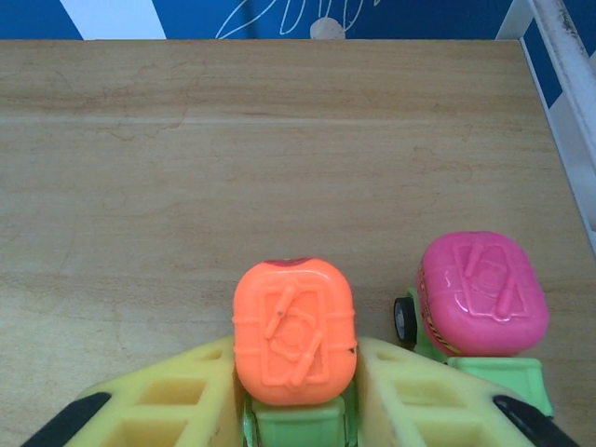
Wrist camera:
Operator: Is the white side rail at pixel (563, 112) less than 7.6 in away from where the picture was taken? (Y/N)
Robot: Y
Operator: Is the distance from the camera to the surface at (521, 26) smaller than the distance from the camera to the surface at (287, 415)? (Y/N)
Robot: N
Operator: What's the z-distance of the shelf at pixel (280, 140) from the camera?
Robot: ~5.8 in
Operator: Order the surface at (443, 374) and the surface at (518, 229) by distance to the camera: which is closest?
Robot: The surface at (443, 374)
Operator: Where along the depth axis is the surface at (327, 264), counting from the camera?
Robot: ~3.0 in
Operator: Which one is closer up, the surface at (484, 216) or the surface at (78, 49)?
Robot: The surface at (484, 216)
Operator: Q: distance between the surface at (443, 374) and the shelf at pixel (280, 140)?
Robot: ~4.1 in
